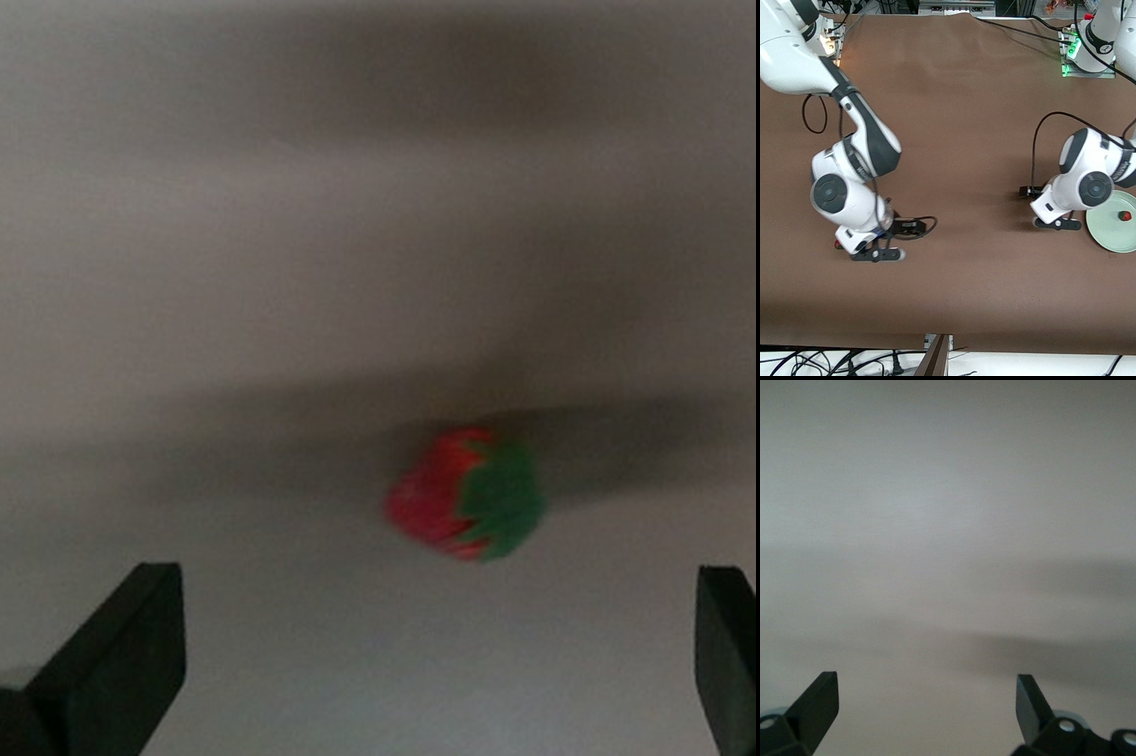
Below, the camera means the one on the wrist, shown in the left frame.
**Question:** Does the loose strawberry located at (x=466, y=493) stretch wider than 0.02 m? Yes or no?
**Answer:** yes

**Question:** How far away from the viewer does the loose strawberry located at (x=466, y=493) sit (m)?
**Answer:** 0.200 m

